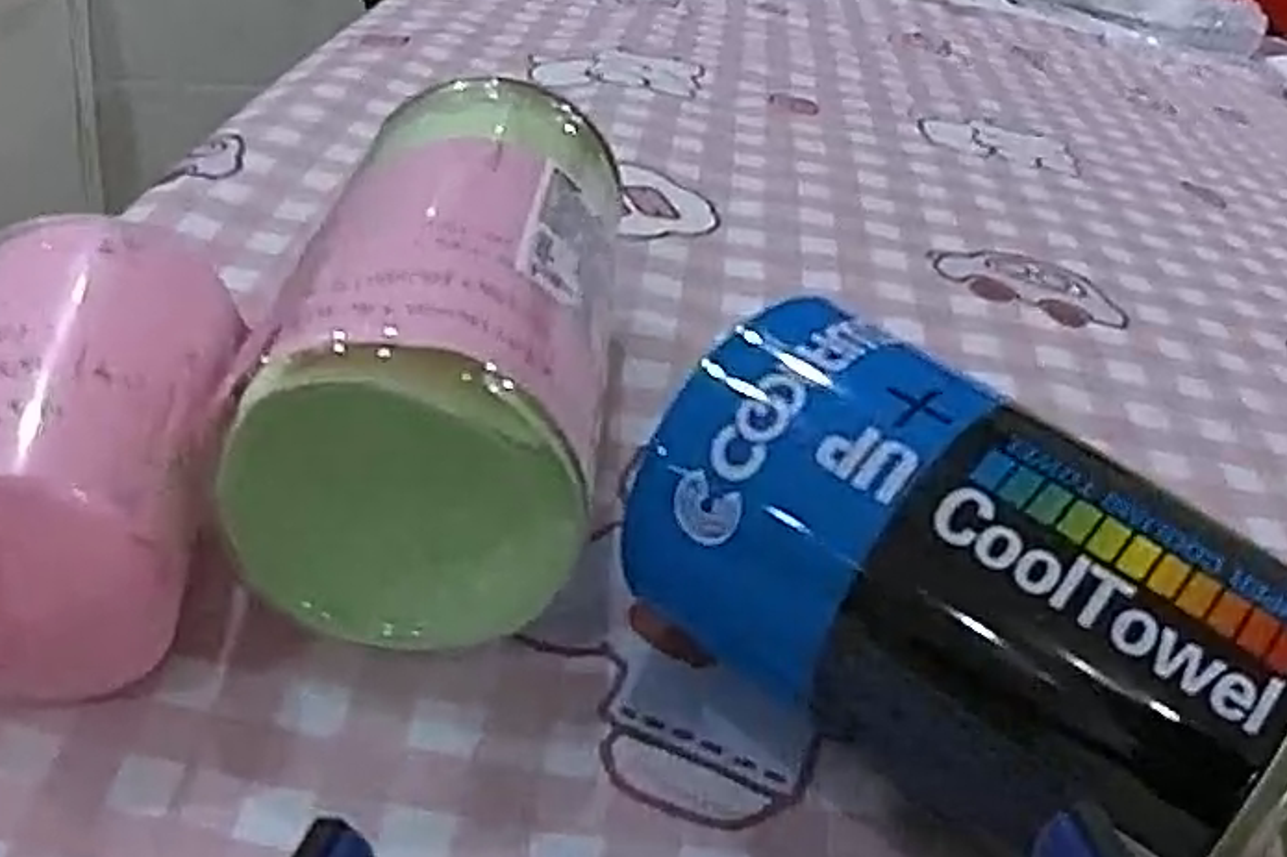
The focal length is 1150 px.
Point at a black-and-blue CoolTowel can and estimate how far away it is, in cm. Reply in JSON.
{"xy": [973, 596], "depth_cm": 15.9}
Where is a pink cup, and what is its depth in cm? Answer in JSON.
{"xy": [37, 513], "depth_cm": 15.3}
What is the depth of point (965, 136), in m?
0.489
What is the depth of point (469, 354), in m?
0.169
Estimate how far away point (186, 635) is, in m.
0.200
